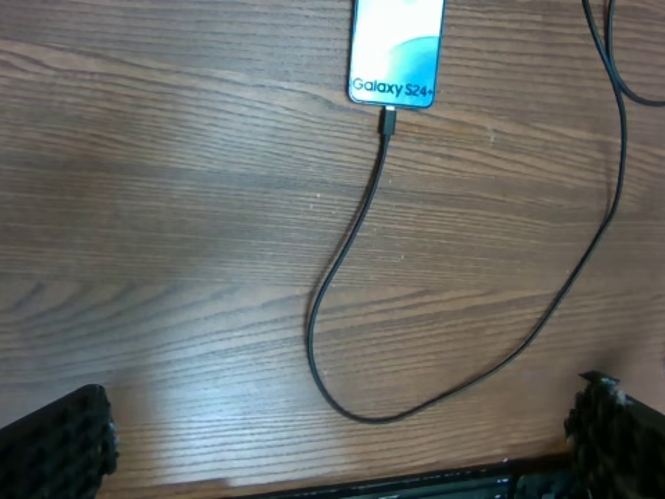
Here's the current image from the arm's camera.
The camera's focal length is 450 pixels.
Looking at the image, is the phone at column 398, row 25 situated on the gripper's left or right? Right.
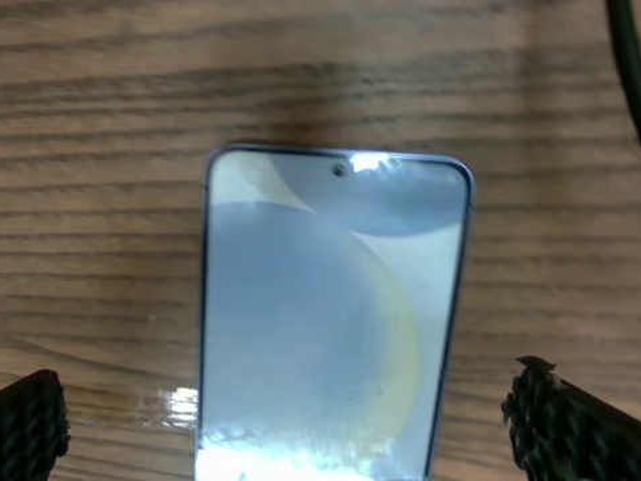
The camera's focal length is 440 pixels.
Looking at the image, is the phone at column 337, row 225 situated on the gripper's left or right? Right.
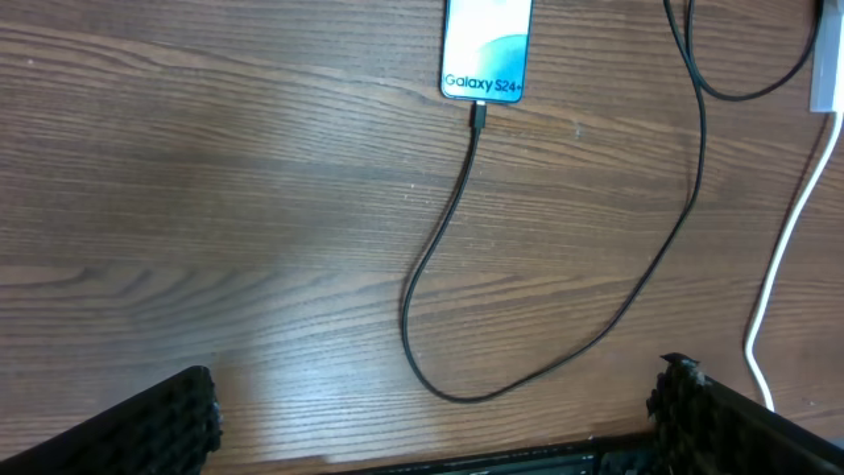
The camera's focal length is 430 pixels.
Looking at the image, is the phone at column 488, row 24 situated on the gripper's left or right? Right.
